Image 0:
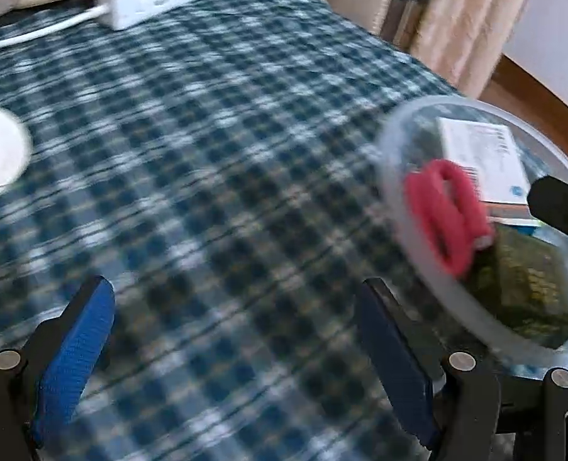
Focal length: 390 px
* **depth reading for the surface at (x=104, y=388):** 147 millimetres
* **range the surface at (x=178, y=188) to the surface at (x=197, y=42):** 174 millimetres
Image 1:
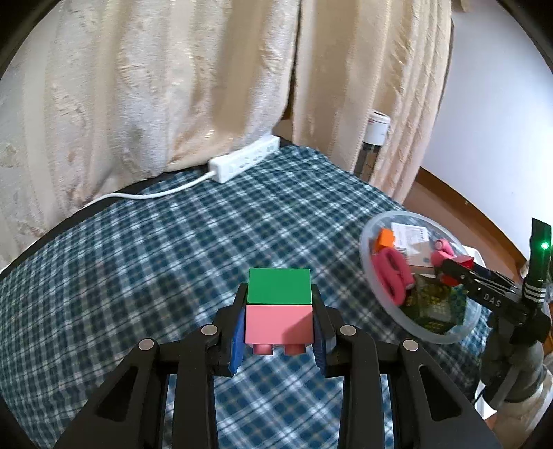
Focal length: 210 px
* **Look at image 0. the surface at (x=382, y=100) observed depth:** 309 millimetres
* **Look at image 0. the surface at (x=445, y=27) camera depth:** 967 millimetres
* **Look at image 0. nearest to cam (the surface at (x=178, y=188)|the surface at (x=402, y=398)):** the surface at (x=402, y=398)
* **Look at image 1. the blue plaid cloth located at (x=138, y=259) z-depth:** 248 millimetres
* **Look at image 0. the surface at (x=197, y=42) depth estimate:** 312 millimetres
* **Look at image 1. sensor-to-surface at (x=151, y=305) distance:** 206 millimetres
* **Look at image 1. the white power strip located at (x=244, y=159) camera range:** 396 millimetres
